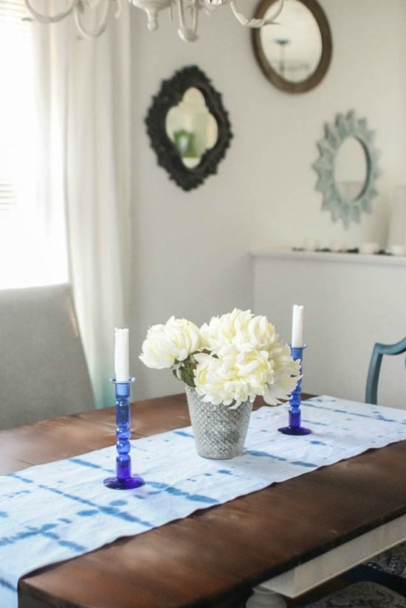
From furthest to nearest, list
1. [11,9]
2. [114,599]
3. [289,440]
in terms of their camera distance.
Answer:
[11,9] > [289,440] > [114,599]

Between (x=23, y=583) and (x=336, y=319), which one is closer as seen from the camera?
(x=23, y=583)

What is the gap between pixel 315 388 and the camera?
4275mm

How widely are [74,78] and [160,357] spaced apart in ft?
5.90

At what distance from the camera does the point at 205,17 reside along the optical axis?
13.7ft

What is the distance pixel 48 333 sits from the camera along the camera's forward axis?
9.42 ft

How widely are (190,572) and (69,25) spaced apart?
2.52m

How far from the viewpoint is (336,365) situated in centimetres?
418

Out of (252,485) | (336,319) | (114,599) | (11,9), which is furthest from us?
(336,319)

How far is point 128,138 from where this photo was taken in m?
3.70

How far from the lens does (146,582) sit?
1.42 m

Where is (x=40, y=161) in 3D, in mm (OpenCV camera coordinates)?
(-603, -533, 3409)

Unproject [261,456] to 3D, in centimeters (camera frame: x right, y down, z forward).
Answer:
(13, 35, 210)

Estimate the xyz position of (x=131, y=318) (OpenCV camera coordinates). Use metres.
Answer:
(-0.31, 0.06, 3.93)

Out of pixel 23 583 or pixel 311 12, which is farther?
pixel 311 12

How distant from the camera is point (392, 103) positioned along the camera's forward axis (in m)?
5.32

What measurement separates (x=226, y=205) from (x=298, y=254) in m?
0.41

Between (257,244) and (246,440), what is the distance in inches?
94.2

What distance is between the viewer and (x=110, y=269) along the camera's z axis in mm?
3643

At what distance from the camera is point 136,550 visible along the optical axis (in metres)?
1.54

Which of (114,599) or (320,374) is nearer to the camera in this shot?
(114,599)

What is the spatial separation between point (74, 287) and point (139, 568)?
220 centimetres

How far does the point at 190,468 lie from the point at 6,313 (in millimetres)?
1038
